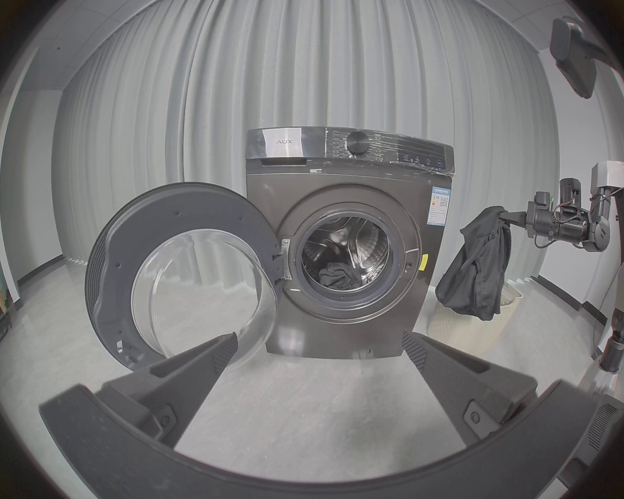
* **distance camera to the spot at [307, 119]:** 32 inches
* **straight-line distance the spot at [307, 119] to the spot at [178, 166]:** 32 inches
* **viewer distance to the spot at [178, 166]:** 34 inches
* **the spot at [170, 260] vs the spot at [298, 369] closest:** the spot at [170, 260]
* **closest between the spot at [458, 321] and the spot at [448, 154]:** the spot at [448, 154]
* **viewer distance to the spot at [293, 376]:** 24 inches
* **line length the spot at [448, 154] to the spot at [298, 369]:** 36 inches
